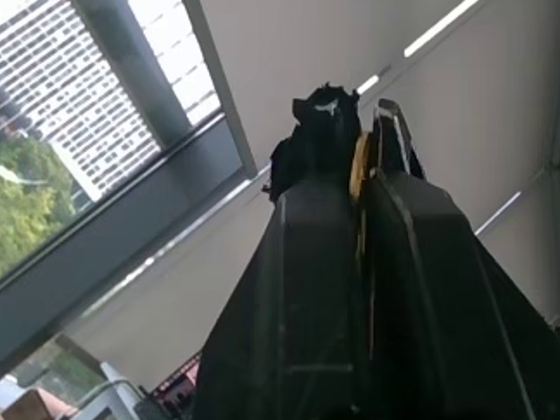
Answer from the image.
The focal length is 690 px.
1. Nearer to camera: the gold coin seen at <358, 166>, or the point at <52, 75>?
the gold coin seen at <358, 166>
